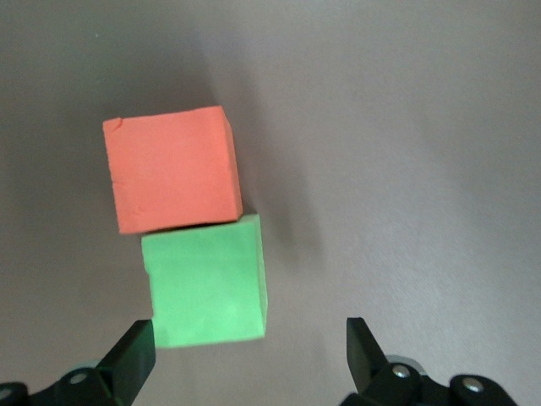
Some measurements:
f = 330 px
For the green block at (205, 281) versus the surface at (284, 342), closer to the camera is the green block at (205, 281).
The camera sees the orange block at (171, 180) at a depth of 16.3 cm.
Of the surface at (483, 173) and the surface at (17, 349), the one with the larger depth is the surface at (17, 349).
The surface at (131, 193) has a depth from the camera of 16.2 cm.
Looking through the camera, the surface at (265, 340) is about 23.1 cm away.
